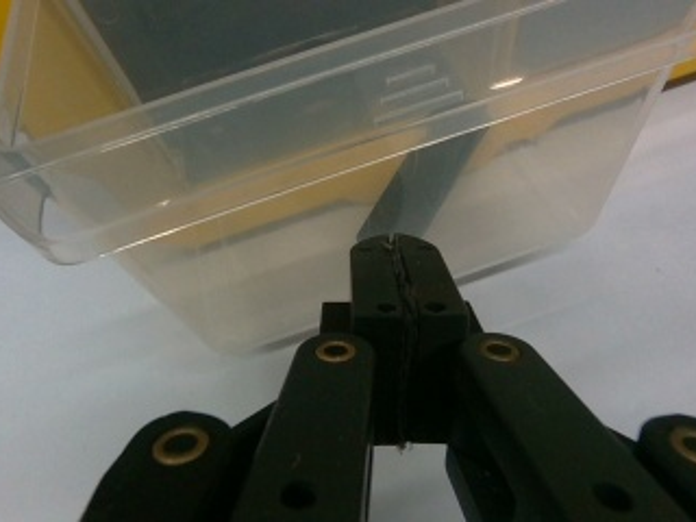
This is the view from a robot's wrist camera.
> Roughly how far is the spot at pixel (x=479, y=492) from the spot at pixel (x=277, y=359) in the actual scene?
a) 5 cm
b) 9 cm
b
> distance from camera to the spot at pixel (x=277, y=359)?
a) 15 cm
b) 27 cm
a
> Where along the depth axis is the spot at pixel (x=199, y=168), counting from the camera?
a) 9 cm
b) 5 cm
a
